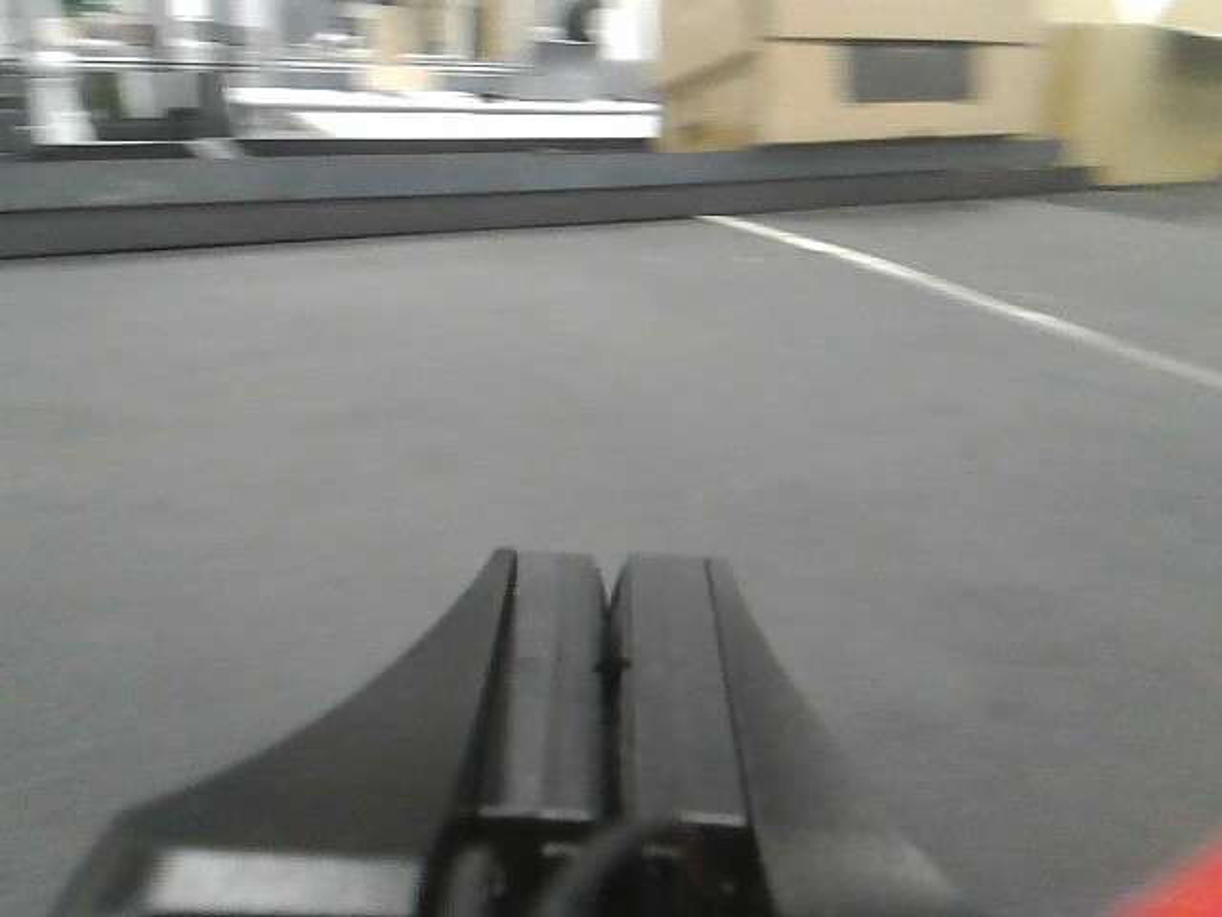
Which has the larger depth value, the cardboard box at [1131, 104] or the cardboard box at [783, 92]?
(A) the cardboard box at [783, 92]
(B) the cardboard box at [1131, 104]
(B) the cardboard box at [1131, 104]

